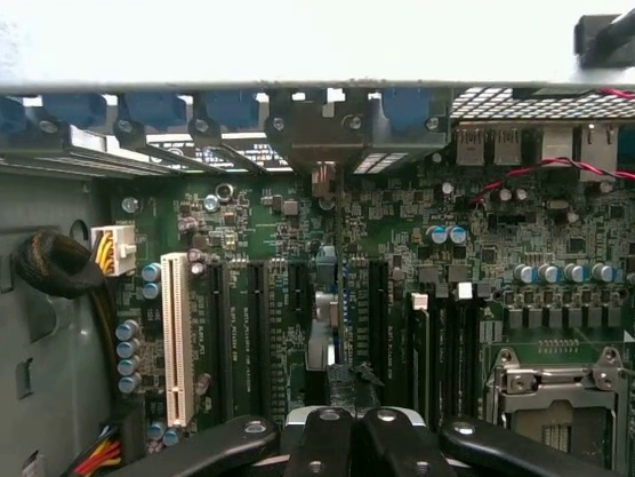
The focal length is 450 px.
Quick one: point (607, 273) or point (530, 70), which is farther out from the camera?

point (607, 273)

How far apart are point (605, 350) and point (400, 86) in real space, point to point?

22.2 centimetres

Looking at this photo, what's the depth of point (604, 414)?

23.2 centimetres

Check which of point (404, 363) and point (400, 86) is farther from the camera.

point (404, 363)

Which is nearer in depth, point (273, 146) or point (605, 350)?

point (273, 146)

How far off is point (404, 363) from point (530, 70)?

18.1 centimetres

